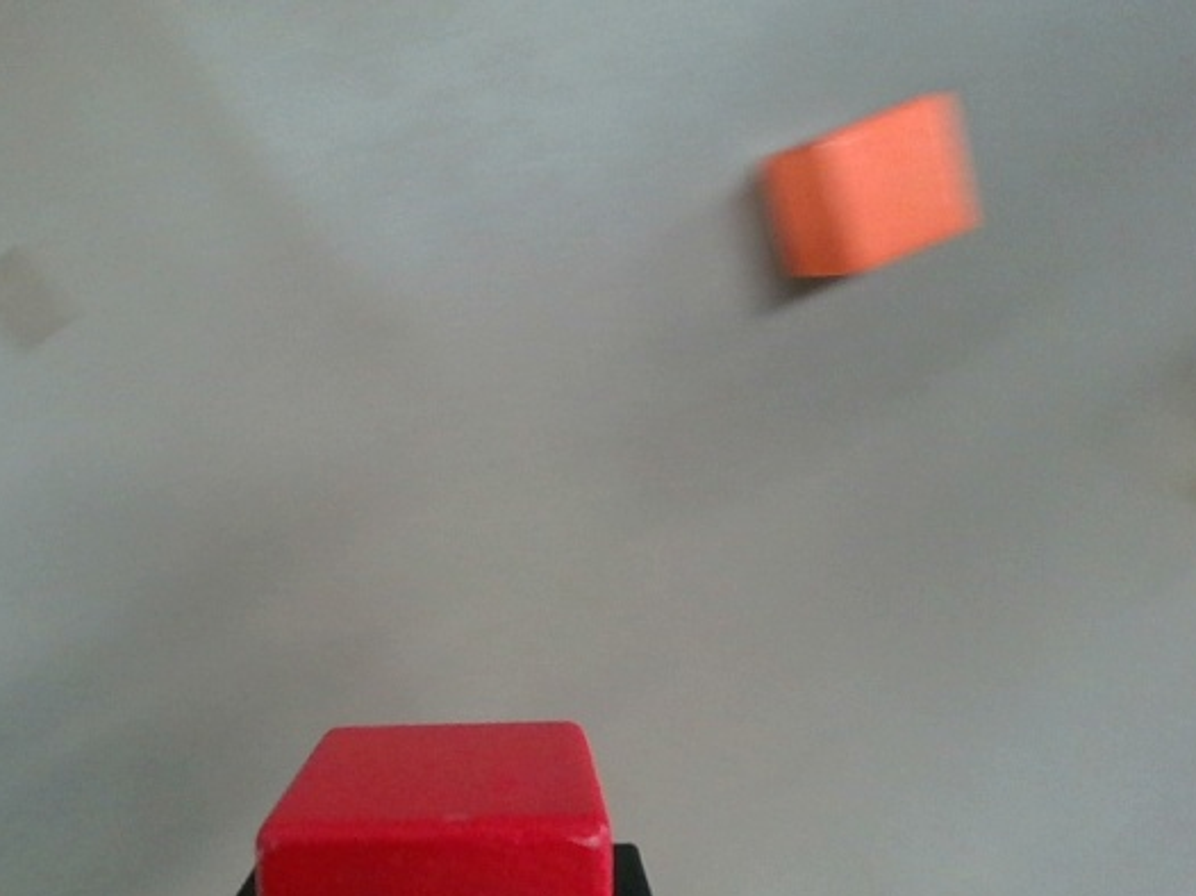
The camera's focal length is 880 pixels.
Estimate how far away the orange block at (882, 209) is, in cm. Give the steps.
Real size: about 5.0 cm
Edge pixels: (849, 126), (900, 255)
Size in the image = sqrt((900 - 849)^2 + (255 - 126)^2) = 139 px
Distance from the camera = focal length * real size / size in the image = 880 * 5.0 / 139 = 31.7 cm
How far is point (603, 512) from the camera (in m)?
0.377
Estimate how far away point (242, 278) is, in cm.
32.2
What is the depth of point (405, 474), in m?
0.355
